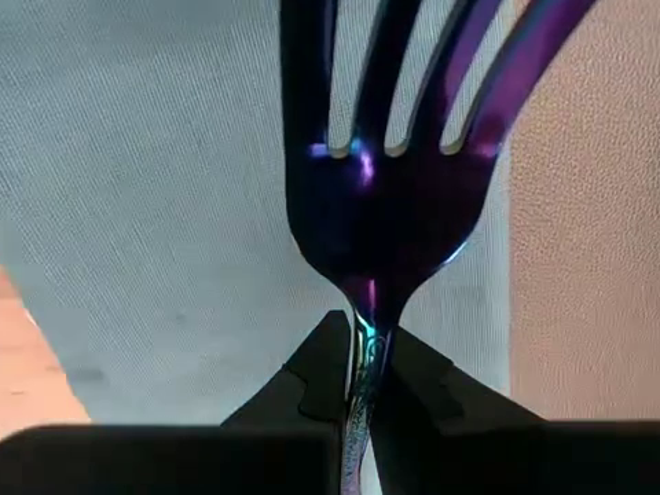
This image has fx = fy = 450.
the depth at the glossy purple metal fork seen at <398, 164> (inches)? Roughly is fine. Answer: Its depth is about 3 inches.
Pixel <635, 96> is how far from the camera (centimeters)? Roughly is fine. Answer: 12 centimeters from the camera.
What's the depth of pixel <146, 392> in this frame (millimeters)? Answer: Around 135 millimeters.
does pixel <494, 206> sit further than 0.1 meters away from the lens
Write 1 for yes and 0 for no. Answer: 1
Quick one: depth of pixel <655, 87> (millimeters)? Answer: 125 millimeters, roughly.
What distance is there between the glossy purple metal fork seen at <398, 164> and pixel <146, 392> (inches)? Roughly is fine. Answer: Straight line: 4 inches.
